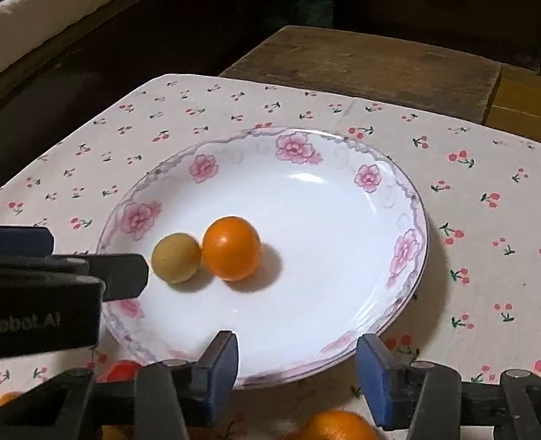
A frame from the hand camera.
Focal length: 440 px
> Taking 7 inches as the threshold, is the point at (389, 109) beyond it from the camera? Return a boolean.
true
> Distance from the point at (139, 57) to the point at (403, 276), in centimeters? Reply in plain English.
Between the point at (403, 276) and the point at (139, 57), the distance is 45.5 centimeters.
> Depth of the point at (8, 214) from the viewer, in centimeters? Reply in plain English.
From the viewpoint of this photo, the point at (8, 214) is 33.0 centimeters away.
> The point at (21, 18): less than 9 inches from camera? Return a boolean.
false
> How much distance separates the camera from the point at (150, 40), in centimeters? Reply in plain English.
The point at (150, 40) lies at roughly 53.0 centimeters from the camera.
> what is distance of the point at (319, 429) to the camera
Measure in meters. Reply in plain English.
The distance between the lens and the point at (319, 429) is 0.164 meters.
